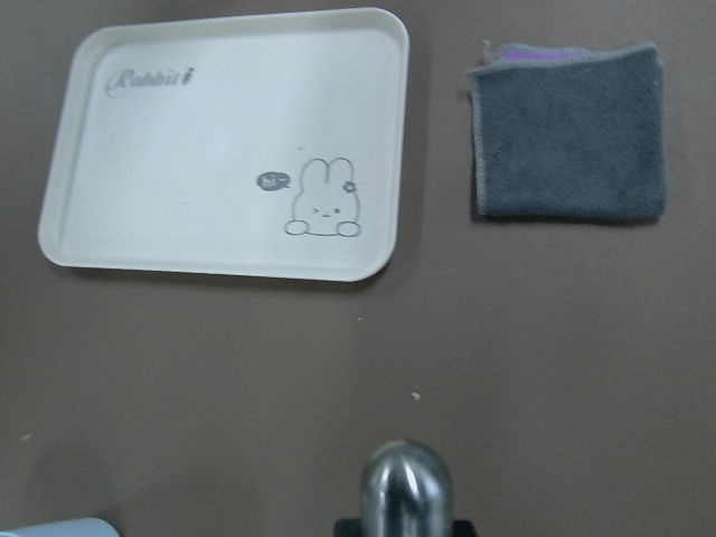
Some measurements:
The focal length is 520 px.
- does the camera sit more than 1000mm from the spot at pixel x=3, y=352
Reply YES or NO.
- NO
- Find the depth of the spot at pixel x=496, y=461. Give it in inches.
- 13.1in
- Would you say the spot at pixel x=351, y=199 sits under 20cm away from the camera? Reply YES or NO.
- NO
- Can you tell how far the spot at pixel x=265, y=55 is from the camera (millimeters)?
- 439mm
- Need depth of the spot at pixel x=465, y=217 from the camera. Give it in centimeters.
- 37.3cm
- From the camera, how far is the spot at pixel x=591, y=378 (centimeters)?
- 33.2cm
